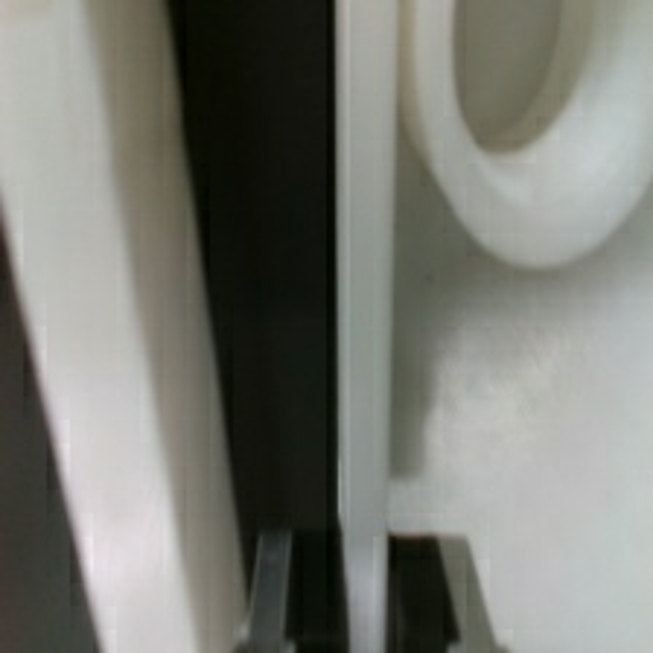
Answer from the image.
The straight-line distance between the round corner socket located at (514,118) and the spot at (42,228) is 9.3 centimeters.
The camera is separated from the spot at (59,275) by 8.1 centimeters.
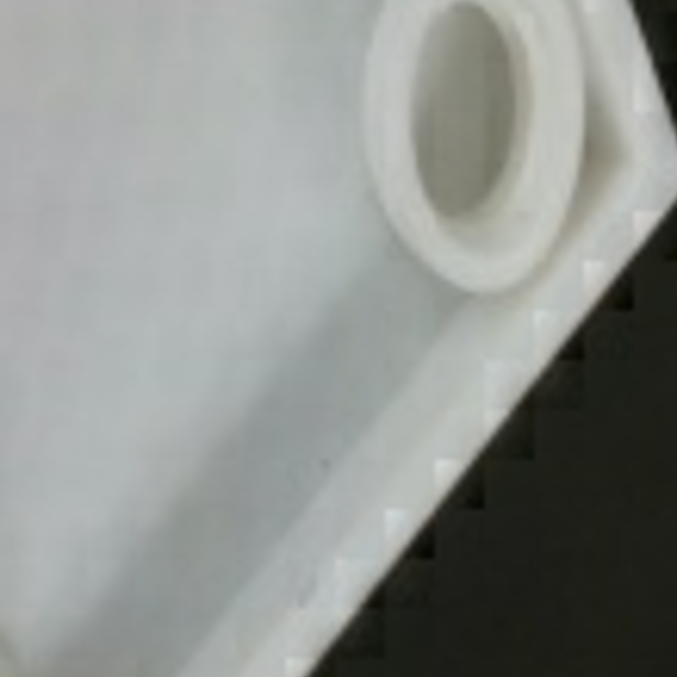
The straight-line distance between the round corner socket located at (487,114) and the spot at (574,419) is 3.9 centimeters.
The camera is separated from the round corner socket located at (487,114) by 18.4 centimeters.
